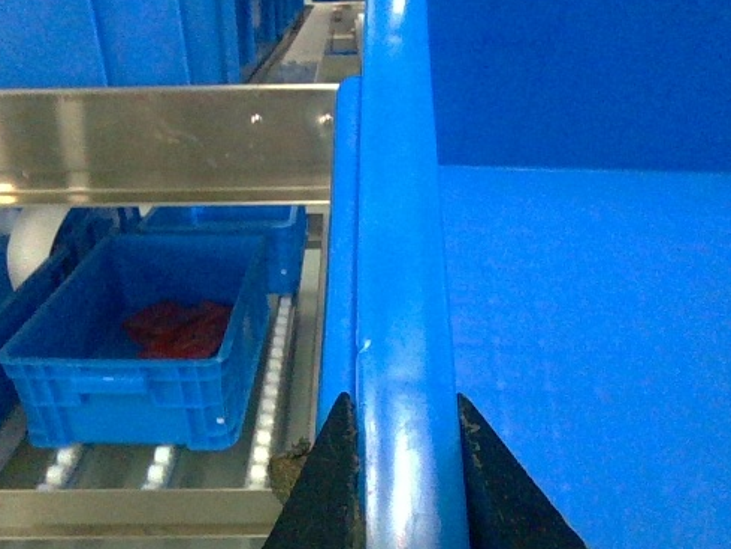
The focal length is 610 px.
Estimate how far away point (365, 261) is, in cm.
10.5
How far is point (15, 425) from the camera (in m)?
0.90
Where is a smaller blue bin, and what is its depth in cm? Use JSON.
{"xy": [87, 391], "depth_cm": 82.6}
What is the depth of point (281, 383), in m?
1.01
